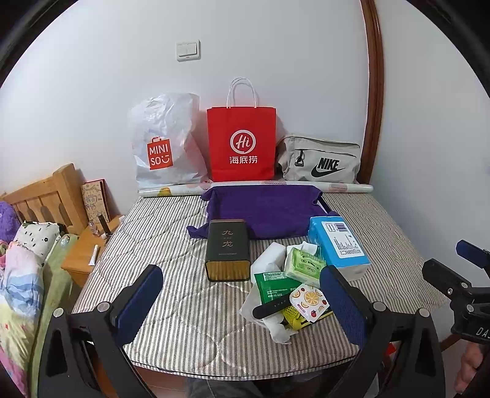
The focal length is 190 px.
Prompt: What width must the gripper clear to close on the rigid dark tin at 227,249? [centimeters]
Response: It measures about 7.8 centimeters.

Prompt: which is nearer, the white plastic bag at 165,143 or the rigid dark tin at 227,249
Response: The rigid dark tin is the nearer one.

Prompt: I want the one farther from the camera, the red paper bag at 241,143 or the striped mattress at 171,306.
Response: It's the red paper bag.

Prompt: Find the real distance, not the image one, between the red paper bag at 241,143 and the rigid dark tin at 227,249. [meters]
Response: 0.405 meters

